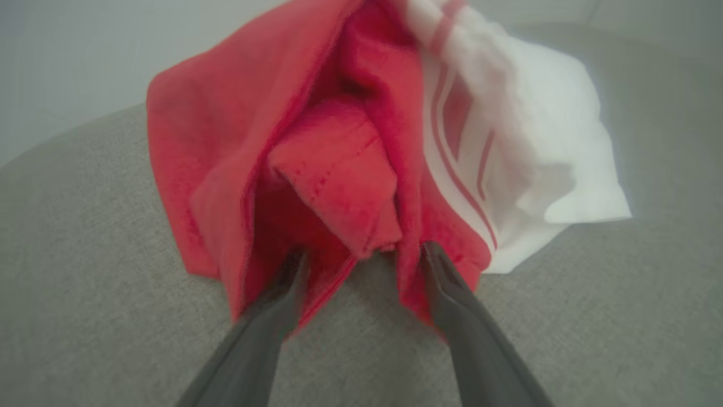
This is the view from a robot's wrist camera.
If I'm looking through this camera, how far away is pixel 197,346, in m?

0.09 metres

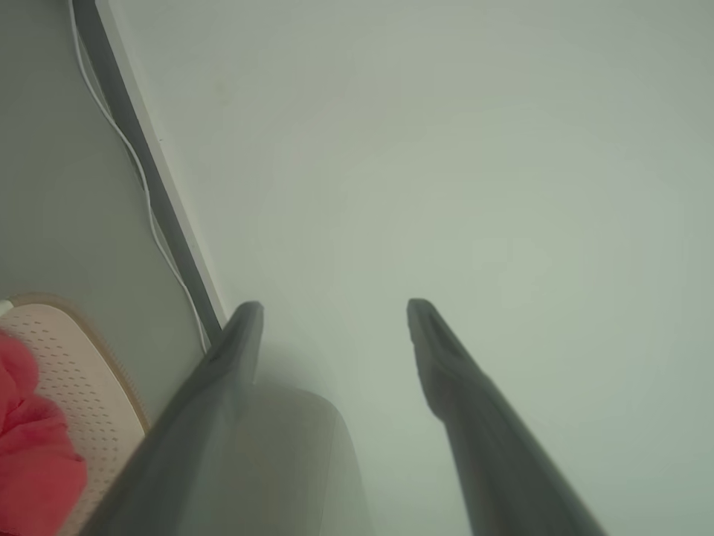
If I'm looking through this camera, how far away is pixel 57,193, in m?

0.50 metres

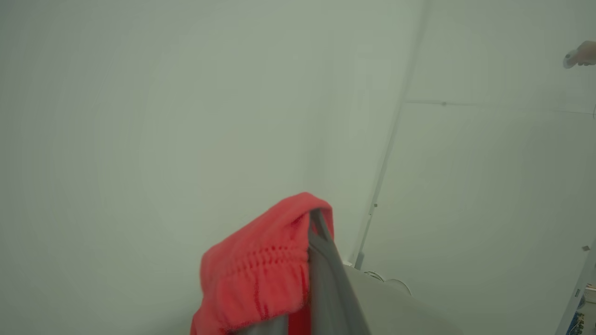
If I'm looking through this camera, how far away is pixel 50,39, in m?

0.23 metres

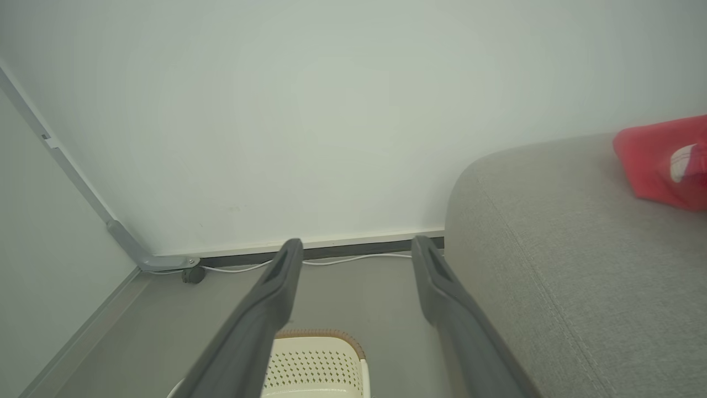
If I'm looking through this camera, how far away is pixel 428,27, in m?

0.49 metres

